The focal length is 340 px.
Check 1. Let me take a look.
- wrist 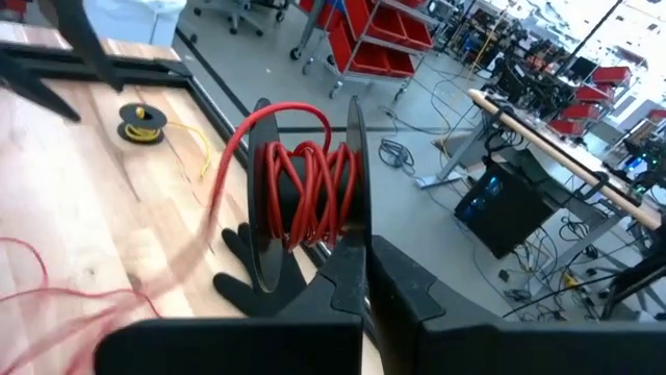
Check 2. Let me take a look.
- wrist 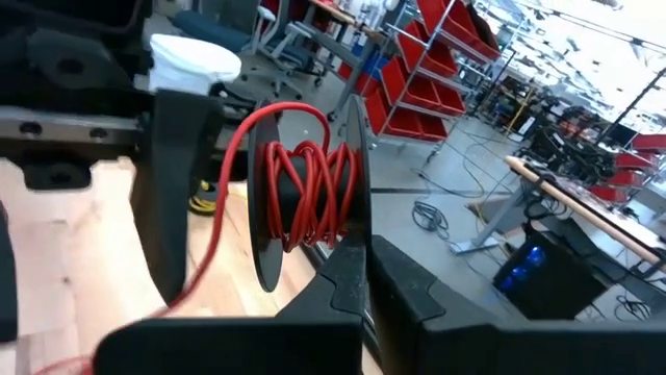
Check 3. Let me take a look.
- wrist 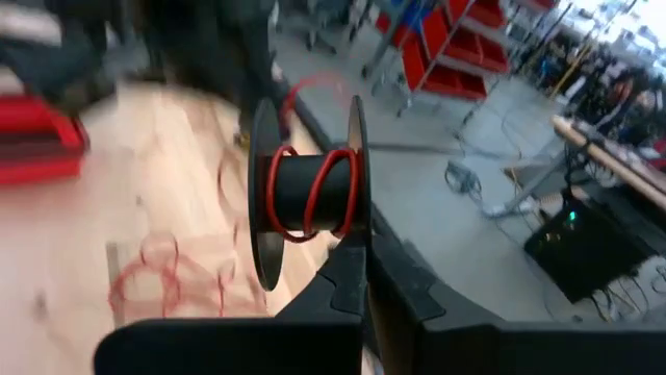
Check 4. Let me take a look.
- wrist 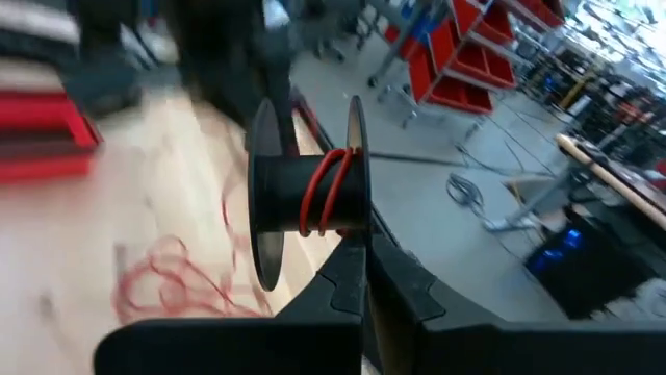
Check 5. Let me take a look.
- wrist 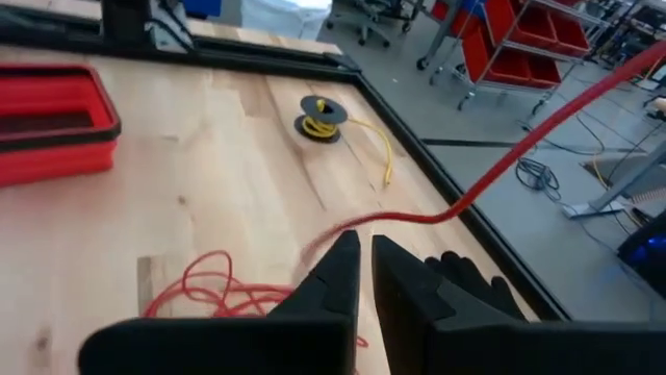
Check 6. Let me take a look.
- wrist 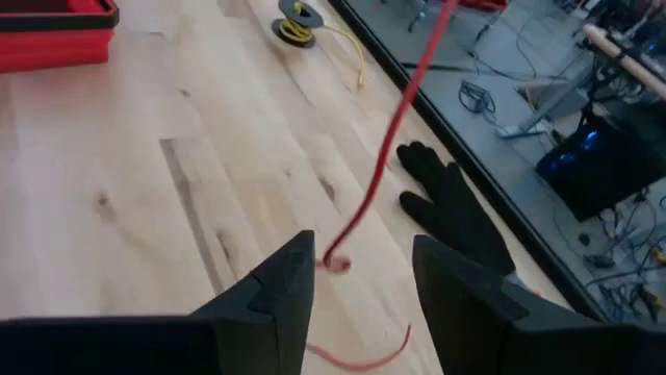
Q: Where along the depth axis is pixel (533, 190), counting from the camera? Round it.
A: 7 feet
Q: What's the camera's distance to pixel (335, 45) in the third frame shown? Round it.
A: 12 feet
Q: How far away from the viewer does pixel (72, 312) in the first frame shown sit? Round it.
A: 1 foot
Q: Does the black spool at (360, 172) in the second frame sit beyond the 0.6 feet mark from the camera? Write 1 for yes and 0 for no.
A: 0
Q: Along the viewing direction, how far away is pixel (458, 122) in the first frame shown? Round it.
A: 13 feet
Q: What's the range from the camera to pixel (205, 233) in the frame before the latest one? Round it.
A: 1 foot
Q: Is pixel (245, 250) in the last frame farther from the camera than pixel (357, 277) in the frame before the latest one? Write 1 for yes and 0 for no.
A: 1
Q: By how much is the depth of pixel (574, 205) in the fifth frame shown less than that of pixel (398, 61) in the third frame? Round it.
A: 4 feet
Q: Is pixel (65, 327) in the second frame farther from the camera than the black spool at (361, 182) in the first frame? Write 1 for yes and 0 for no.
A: 1
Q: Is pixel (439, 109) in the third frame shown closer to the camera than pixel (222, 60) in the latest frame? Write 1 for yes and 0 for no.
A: 0
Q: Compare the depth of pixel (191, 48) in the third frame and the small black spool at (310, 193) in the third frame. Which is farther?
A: Pixel (191, 48) in the third frame
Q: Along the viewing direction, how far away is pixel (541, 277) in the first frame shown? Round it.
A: 7 feet
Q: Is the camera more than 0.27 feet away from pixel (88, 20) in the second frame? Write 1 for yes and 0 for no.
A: 1
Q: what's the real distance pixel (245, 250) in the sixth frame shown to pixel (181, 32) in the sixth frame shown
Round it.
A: 1 foot
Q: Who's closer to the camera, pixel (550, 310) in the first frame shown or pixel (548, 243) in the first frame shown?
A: Pixel (550, 310) in the first frame shown
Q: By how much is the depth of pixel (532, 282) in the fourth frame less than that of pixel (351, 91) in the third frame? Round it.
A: 3 feet
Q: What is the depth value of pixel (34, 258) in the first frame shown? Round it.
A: 1 foot
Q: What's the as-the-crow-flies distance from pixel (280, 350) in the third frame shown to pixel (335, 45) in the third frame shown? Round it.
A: 13 feet
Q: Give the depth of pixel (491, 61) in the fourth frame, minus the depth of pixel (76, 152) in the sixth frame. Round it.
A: 10 feet
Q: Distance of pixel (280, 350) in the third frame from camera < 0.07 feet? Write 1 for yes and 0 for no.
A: 0
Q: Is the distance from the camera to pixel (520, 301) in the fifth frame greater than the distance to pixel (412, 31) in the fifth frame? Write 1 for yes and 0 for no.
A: 0
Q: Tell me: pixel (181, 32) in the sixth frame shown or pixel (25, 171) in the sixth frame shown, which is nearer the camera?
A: Pixel (25, 171) in the sixth frame shown
